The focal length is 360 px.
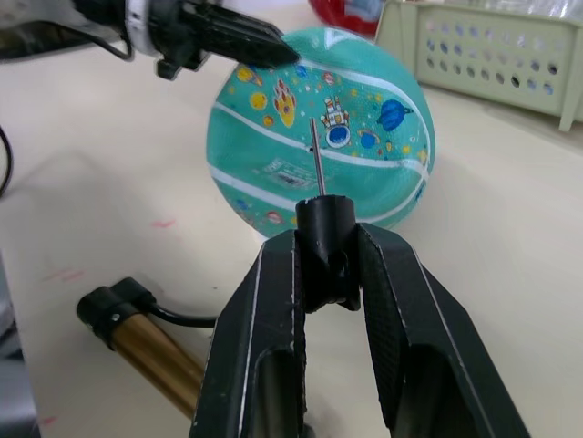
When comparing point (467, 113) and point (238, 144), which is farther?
point (467, 113)

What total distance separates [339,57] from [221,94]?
0.089 m

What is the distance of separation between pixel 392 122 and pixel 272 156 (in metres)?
0.088

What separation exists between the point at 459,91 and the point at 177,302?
1.452 feet

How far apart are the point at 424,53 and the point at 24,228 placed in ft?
1.633

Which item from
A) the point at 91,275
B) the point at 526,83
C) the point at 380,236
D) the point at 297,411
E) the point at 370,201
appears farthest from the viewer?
the point at 526,83

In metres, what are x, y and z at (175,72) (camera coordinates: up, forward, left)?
(0.106, 0.260, 0.087)

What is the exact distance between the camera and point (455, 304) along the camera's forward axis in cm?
6.6

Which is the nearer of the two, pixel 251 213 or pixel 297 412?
pixel 297 412

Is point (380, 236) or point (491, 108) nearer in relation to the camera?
point (380, 236)

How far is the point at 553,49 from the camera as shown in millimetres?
385

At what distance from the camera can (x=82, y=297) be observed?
249mm

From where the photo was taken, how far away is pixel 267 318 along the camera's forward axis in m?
0.064

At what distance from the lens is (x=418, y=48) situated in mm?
466

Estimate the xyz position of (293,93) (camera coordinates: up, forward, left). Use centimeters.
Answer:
(8.8, 25.5, -0.1)

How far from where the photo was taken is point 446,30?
1.428 feet

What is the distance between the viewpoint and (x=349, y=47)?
23.0 centimetres

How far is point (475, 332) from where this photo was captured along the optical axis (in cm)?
6.2

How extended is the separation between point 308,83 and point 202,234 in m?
0.158

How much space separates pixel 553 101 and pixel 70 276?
53.1 cm

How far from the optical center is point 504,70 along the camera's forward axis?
422mm

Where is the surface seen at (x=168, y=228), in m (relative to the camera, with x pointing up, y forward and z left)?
(-0.011, 0.323, 0.113)

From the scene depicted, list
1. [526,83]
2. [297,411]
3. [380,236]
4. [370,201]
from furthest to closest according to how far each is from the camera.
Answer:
[526,83]
[370,201]
[380,236]
[297,411]
